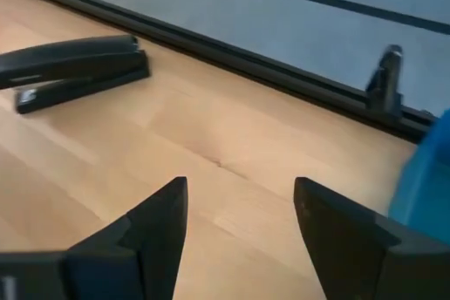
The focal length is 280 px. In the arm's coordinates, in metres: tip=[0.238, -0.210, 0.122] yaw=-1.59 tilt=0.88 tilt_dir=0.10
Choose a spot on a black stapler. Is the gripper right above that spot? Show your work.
Black stapler: at (85, 65)
Where the gripper would land: (257, 247)
Error right in the image ≈ -0.163 m
Error up in the image ≈ 0.173 m
Image right, in the arm's axes = (cos(yaw), sin(yaw)) = (cos(-1.59), sin(-1.59)) = (-0.019, -1.000)
Image up, in the arm's axes = (-sin(yaw), cos(yaw)) = (1.000, -0.019)
Move = error right · image right + error up · image up = -0.163 · (-0.019, -1.000) + 0.173 · (1.000, -0.019) = (0.176, 0.160) m
Target = tip + move = (0.238, -0.210) + (0.176, 0.160) = (0.414, -0.050) m
Distance to move = √(0.176² + 0.160²) = 0.238 m
Lined up (within 0.02 m)? 0.238 ≥ 0.02, so no
